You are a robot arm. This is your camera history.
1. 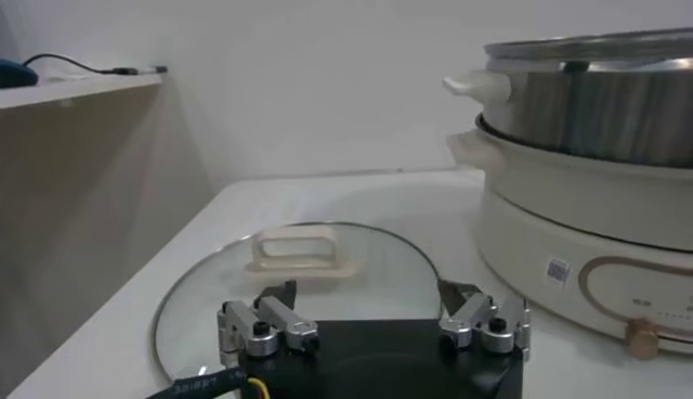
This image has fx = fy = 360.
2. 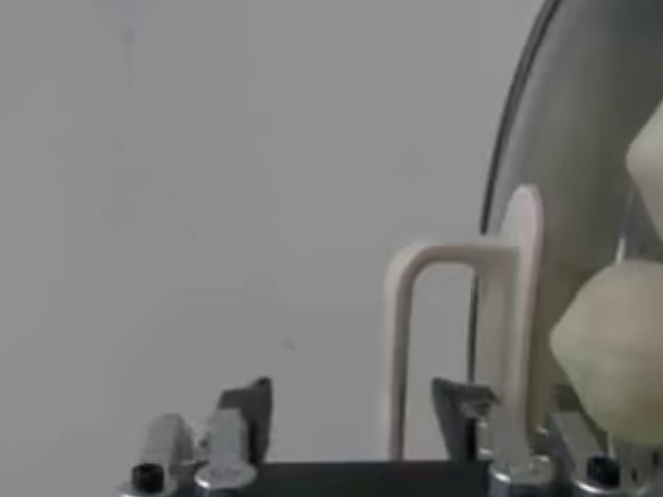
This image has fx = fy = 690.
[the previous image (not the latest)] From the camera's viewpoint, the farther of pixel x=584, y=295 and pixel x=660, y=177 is pixel x=584, y=295.
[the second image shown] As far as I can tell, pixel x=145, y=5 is 48.2cm from the camera.
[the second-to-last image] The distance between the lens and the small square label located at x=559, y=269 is 28.0cm.
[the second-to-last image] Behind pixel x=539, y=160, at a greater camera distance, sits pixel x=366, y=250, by 15.5cm.
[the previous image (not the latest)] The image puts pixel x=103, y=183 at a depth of 71.2cm.
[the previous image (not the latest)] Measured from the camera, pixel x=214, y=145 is 67.4cm away.
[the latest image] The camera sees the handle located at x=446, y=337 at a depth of 52.9cm.
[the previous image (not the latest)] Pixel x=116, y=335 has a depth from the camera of 33.2cm.
